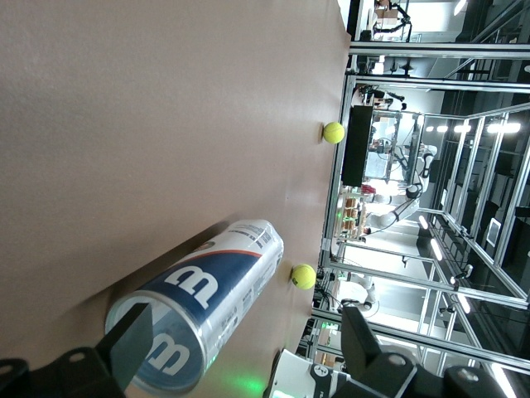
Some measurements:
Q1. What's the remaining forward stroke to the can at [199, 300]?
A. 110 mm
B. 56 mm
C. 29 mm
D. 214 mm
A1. B. 56 mm

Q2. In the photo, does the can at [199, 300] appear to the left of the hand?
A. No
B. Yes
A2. B. Yes

